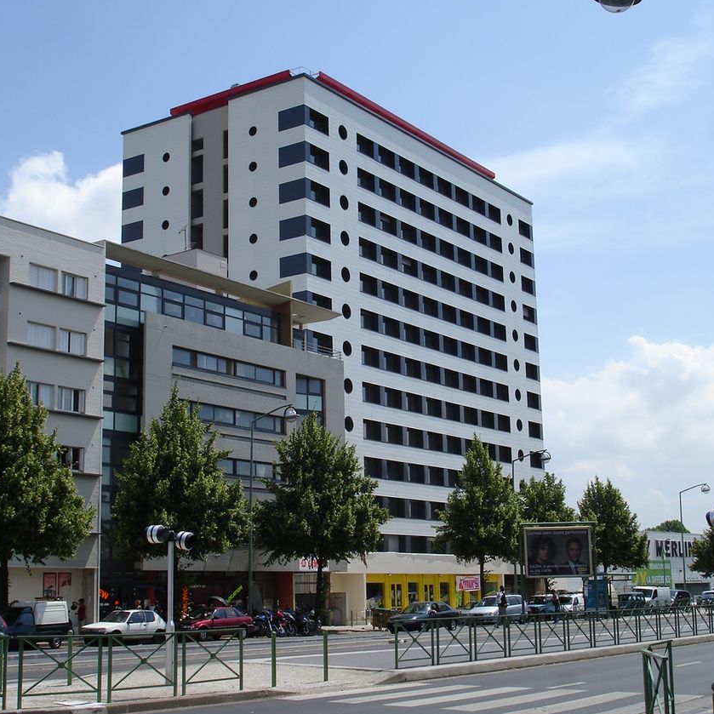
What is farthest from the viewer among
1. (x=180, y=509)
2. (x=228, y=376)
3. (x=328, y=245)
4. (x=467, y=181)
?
(x=467, y=181)

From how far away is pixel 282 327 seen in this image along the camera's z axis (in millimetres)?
55256

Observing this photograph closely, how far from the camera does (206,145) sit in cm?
6666

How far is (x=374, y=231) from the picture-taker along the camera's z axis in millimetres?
65330

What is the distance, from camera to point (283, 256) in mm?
59703

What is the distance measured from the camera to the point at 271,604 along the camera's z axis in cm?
5222

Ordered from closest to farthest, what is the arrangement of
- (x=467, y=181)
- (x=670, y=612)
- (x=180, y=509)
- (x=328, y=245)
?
1. (x=670, y=612)
2. (x=180, y=509)
3. (x=328, y=245)
4. (x=467, y=181)

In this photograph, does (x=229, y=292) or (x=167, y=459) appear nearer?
(x=167, y=459)

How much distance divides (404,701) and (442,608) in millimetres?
27263

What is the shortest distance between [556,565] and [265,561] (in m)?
21.1

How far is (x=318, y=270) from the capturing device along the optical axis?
60.5 meters

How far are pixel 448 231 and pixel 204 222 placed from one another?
18.8 meters

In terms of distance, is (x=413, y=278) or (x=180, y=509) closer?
(x=180, y=509)

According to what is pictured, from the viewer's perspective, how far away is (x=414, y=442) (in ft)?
219

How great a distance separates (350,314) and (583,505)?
21.9 meters

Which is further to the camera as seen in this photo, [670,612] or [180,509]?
[180,509]

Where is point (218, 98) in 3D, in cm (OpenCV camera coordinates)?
(-941, -1755, 6667)

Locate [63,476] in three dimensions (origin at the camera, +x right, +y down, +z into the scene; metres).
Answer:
(-10.86, 4.41, 36.34)

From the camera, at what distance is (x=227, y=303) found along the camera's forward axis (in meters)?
51.9

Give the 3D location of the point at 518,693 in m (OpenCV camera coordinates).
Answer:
(2.95, 6.14, 17.92)

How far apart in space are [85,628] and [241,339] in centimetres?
2052

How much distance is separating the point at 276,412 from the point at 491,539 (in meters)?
14.4

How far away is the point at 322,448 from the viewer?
47.5 m
